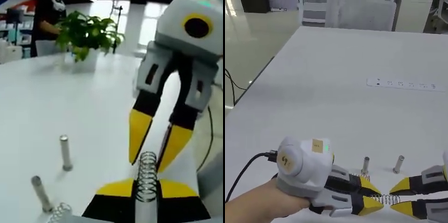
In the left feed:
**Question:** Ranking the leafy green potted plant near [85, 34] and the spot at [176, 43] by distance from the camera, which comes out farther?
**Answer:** Looks like the leafy green potted plant near [85, 34].

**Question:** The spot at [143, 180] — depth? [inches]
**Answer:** Depth: 4.4 inches.

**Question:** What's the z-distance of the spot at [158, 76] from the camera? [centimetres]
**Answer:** Around 15.2 centimetres.

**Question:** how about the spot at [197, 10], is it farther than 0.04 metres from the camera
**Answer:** yes

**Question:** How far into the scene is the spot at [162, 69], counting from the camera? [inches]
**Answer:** The spot at [162, 69] sits about 6.0 inches away.

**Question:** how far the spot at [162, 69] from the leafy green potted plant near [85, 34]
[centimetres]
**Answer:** About 71.3 centimetres, straight-line.

